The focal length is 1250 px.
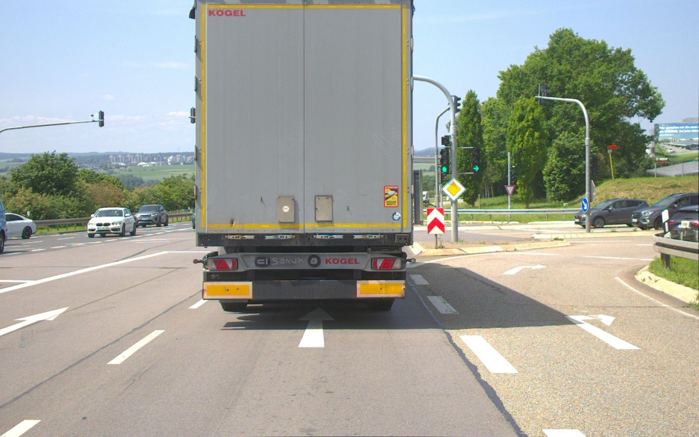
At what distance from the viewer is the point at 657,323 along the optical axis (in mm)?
15975

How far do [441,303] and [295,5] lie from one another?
6.25 m

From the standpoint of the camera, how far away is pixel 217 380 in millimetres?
10852

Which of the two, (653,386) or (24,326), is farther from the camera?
(24,326)

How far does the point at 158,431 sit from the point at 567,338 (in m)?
6.99

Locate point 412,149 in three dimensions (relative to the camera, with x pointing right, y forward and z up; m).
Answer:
(0.73, 13.84, 0.72)

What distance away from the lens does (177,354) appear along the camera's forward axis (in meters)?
12.5

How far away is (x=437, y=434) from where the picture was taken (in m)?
8.18

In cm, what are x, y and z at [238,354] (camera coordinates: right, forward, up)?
(-111, 1269, -142)

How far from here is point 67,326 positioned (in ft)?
50.0

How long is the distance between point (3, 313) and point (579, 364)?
8589mm

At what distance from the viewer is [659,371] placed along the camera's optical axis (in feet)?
37.5

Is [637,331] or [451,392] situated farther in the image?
[637,331]

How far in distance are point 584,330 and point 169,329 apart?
16.4ft

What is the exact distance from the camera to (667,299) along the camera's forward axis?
1993cm

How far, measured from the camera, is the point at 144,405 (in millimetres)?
9507

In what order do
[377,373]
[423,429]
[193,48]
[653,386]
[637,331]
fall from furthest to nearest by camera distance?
[637,331], [193,48], [377,373], [653,386], [423,429]

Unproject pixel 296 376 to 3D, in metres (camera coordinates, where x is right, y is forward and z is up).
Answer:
(-0.45, 11.03, -1.43)

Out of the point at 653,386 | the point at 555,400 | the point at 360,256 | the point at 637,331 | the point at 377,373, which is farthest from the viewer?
the point at 360,256

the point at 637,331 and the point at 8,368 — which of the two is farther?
the point at 637,331

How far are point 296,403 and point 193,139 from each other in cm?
527

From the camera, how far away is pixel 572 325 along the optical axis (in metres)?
15.7

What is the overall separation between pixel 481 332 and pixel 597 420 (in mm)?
5878
